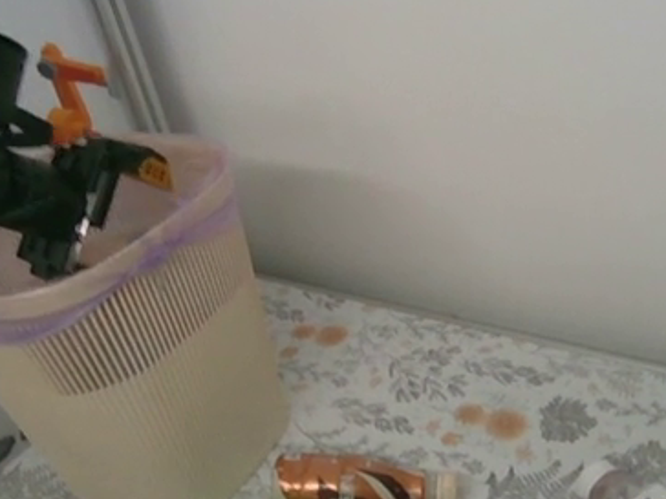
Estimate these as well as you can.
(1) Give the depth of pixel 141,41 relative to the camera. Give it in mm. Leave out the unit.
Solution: 991
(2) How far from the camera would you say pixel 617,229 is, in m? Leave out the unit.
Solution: 0.72
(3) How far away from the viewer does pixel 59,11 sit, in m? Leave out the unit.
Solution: 0.88
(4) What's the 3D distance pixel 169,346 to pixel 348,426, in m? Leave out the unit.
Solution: 0.25
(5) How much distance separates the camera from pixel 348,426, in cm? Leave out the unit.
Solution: 76
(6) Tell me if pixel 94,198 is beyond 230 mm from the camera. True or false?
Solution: True.
